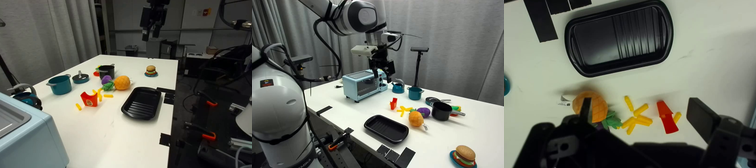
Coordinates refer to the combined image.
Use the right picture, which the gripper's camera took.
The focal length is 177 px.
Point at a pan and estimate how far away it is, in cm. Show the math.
Position in the image: (597, 40)
Endpoints: (567, 52), (673, 27)
Size in pixels = sqrt((673 - 567)**2 + (52 - 27)**2) = 109 px
Actual size ~ 25.7 cm
Distance from the camera = focal length * actual size / size in pixels = 177 * 25.7 / 109 = 41.7 cm
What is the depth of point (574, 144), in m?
0.115
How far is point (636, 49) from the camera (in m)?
0.458
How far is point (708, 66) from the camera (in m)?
0.481
